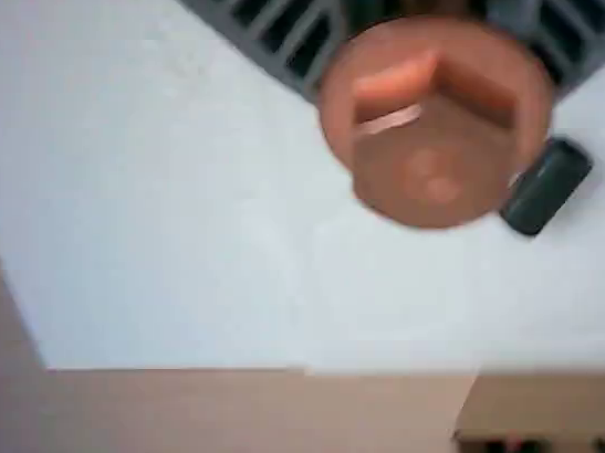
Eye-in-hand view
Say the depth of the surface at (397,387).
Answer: The camera is 0.364 m from the surface at (397,387).
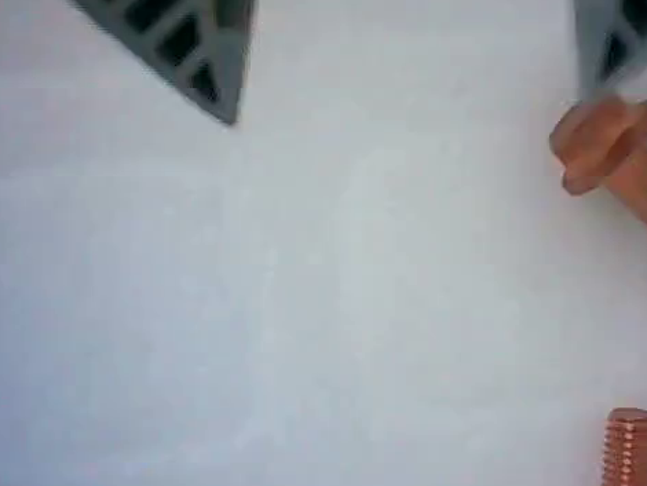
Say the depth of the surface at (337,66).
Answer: The camera is 0.230 m from the surface at (337,66).
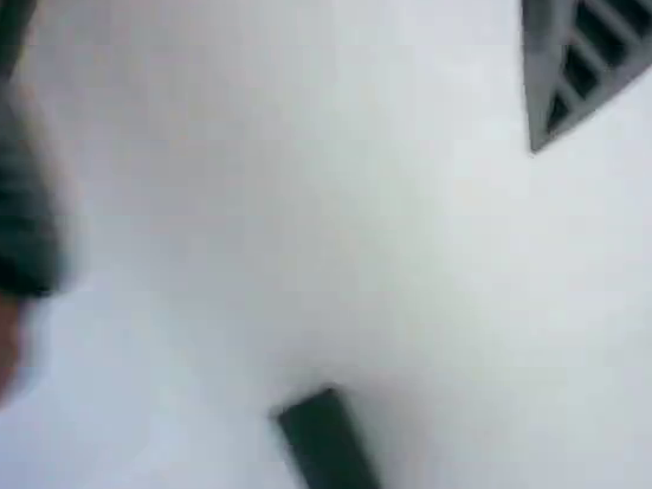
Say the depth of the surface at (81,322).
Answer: The camera is 0.275 m from the surface at (81,322).
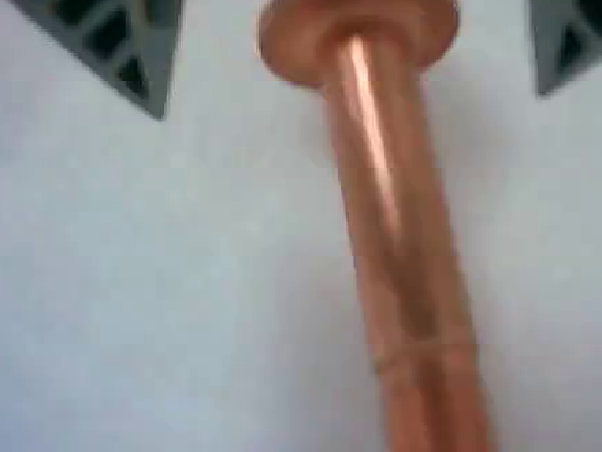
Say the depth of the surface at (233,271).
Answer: The camera is 0.156 m from the surface at (233,271).
